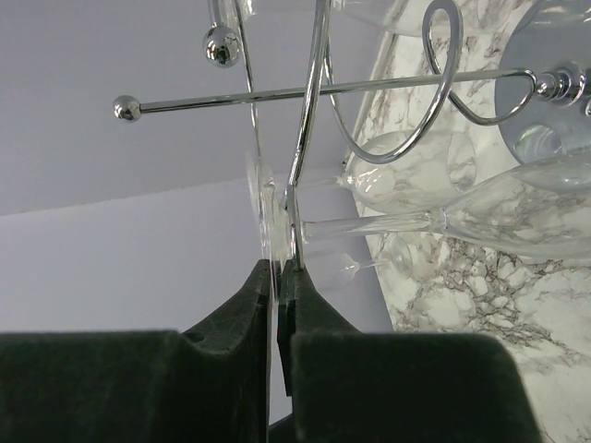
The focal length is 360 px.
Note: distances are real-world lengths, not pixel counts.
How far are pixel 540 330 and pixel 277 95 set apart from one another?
31.7cm

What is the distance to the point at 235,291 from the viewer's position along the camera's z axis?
713 millimetres

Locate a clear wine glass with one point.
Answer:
(526, 222)

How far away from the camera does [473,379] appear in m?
0.032

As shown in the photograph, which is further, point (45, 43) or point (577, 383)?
point (45, 43)

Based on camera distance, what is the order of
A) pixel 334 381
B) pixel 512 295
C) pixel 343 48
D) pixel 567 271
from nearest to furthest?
pixel 334 381, pixel 567 271, pixel 512 295, pixel 343 48

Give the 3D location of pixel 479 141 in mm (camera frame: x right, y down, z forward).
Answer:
(188, -84, 372)

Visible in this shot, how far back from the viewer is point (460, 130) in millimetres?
400

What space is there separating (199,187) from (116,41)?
0.374 metres

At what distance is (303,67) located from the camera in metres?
0.568

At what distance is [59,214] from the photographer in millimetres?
751

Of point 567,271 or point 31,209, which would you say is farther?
point 31,209

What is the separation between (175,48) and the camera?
488 mm

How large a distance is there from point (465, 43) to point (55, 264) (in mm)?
777

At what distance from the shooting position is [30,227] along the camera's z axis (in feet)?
2.405

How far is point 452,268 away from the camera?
0.455 m

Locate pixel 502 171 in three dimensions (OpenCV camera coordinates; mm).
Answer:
(197, -50, 346)

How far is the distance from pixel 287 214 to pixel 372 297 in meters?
0.609
